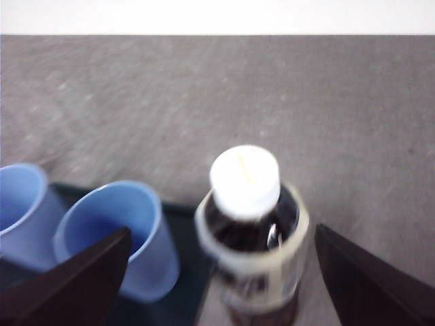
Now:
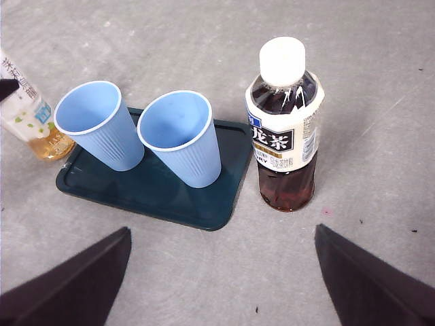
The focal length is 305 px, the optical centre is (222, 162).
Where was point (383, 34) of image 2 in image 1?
[363, 109]
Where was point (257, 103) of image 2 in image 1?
[214, 231]
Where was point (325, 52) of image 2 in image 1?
[302, 127]
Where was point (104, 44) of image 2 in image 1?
[55, 109]
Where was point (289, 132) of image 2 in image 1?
[261, 279]
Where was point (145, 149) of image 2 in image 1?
hidden
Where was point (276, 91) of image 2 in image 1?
[239, 218]
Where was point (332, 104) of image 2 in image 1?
[313, 190]
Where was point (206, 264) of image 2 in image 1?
out of view
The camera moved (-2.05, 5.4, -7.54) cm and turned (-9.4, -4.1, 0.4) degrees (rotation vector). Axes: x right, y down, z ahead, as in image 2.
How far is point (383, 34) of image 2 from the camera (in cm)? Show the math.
Same point in image 1: (363, 109)
Lens distortion: small
Corrected for the turn = (363, 109) rotated by (9.4, 4.1, -0.4) degrees = (397, 51)
Shift in y = 51 - 34 = 17 px
Pixels from centre = 51 - 162 = -111 px
Depth = (focal length × move down - pixels from centre × move ahead) / shift = (305 × 5.4 - (-111) × (-7.54)) / 17 = (1647 - 836.94) / 17 = 810.06 / 17 = 47.7 cm
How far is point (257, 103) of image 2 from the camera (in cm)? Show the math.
Same point in image 1: (214, 231)
Lens distortion: small
Corrected for the turn = (214, 231) rotated by (9.4, 4.1, -0.4) degrees = (236, 180)
Shift in y = 180 - 103 = 77 px
Pixels from centre = 180 - 162 = 18 px
Depth = (focal length × move down - pixels from centre × move ahead) / shift = (305 × 5.4 - 18 × (-7.54)) / 77 = (1647 - (-135.72)) / 77 = 1782.72 / 77 = 23.2 cm
